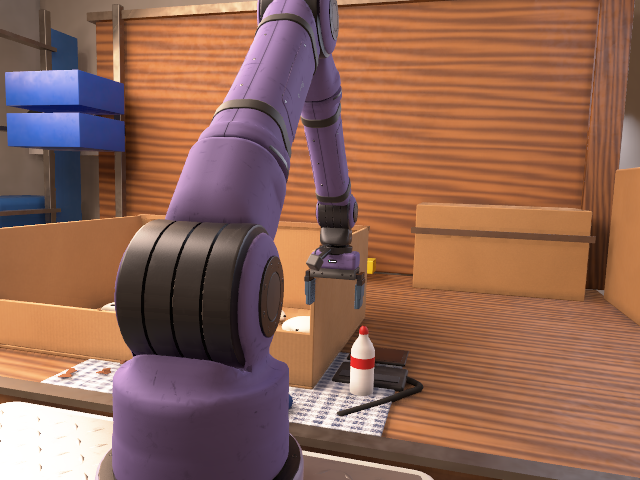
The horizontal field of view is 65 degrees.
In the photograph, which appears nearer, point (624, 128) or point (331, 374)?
point (331, 374)

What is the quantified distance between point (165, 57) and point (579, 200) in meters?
2.51

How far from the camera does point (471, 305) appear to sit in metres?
2.15

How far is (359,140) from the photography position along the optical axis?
284.9cm

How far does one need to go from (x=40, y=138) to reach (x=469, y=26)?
2.37 meters

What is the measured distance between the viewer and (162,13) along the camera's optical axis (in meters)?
3.04

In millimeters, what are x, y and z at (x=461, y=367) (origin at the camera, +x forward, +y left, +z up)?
(1411, -395, -356)

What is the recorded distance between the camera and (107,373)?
4.124ft

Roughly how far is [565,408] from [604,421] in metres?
0.08

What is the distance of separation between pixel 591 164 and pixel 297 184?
1554 mm

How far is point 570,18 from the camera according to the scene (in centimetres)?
251.2

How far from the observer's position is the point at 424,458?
0.92 meters

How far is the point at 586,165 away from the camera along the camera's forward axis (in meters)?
2.53

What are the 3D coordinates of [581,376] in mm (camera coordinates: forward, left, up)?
(1370, -709, -370)

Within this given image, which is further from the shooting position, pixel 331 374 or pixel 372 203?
pixel 372 203

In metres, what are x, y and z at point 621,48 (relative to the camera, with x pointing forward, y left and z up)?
(2.433, -1.452, 0.922)

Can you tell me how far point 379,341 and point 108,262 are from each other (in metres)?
1.06

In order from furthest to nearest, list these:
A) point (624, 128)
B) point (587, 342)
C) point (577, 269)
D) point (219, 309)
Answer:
point (624, 128) > point (577, 269) > point (587, 342) > point (219, 309)

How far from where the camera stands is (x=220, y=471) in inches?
15.84

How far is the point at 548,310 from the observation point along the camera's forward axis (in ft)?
6.91

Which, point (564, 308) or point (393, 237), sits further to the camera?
point (393, 237)

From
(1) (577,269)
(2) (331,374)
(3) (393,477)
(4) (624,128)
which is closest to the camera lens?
(3) (393,477)

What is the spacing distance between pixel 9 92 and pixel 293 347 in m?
2.50
